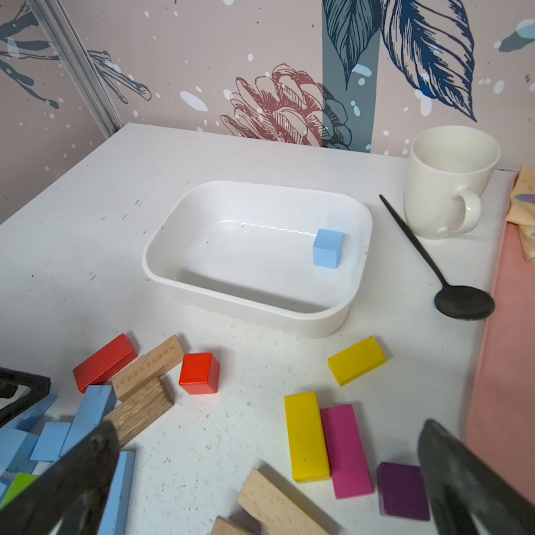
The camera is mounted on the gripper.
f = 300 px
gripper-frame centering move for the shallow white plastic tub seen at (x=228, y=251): 0.059 m left; 0.082 m down
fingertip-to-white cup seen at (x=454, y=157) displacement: 0.208 m right; 0.037 m up; 0.296 m forward
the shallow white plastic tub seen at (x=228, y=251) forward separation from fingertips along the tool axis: 0.314 m
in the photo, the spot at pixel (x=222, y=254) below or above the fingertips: Above
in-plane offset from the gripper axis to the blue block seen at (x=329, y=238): 0.069 m right; 0.047 m down
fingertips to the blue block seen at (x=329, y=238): 0.284 m
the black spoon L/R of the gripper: Right
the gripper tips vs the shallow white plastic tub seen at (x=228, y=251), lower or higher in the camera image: Lower
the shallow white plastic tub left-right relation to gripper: Left
